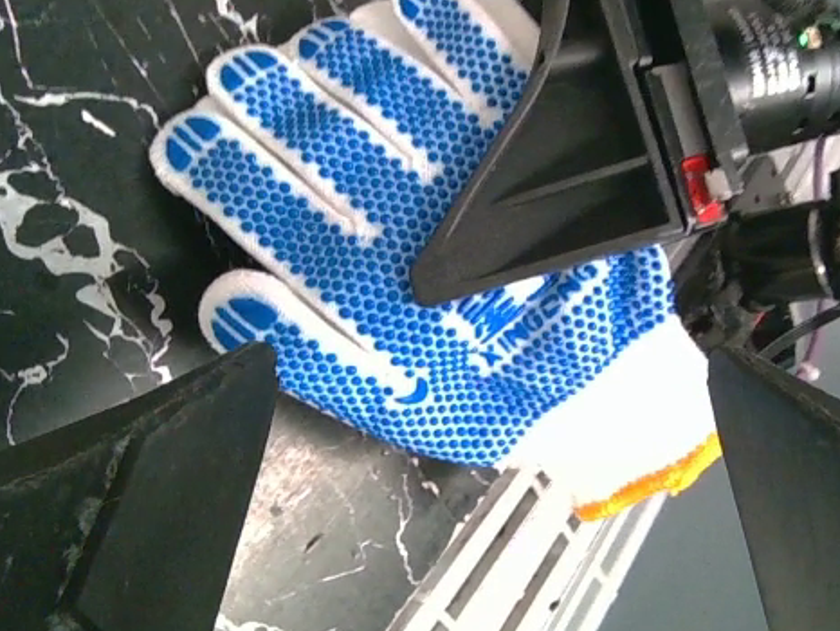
gripper pushed 200 millimeters where it points... still short of the glove?
Answer:
no
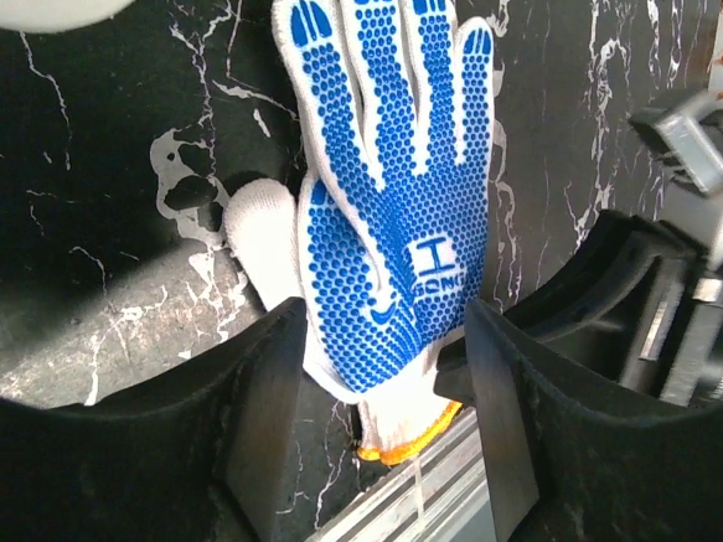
gripper pushed 32 millimeters where it points... still short of the glove @ (387, 241)?
Answer:
yes
